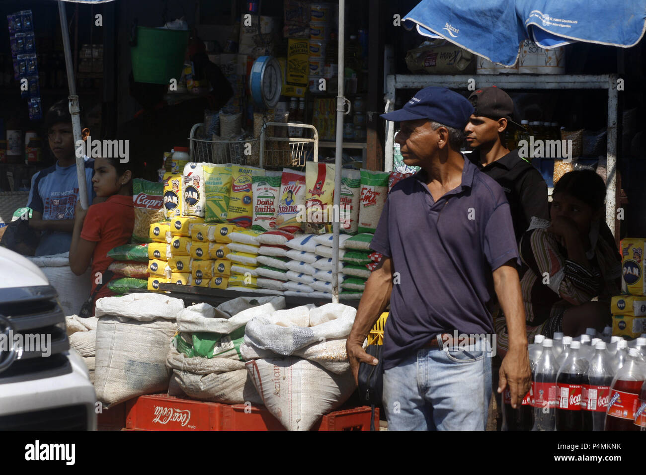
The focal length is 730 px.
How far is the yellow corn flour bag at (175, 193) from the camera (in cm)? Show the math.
Opposite edges: (169, 172), (170, 219)
Actual span ≈ 39.8 cm
Span in pixels = sqrt((170 - 169)^2 + (219 - 172)^2) = 47 px
Distance = focal length * actual span / span in pixels = 730 * 39.8 / 47 = 618.2 cm
